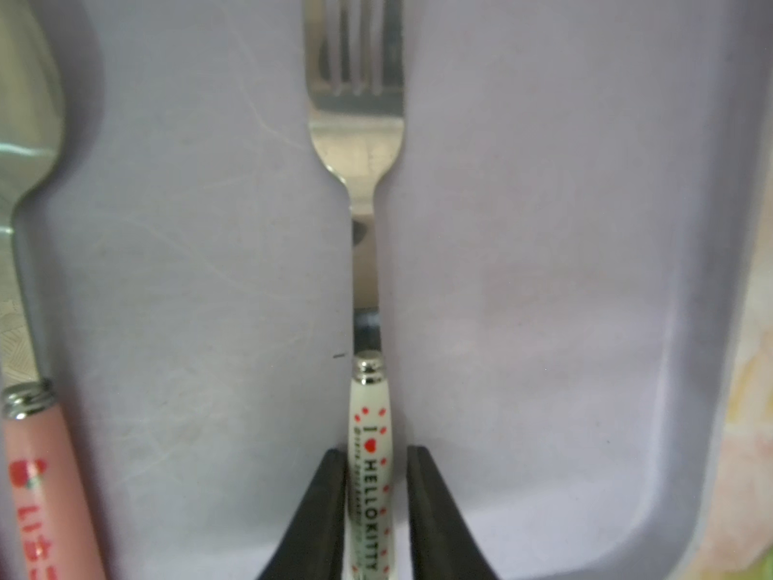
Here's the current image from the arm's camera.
**The white-handled fork at (366, 281) — depth?**
3.3 inches.

**The tray at (546, 252) — depth?**
3.6 inches.

**In camera terms, does the TCP go up or down to point at the white-handled fork at (366, 281)?**
Up.

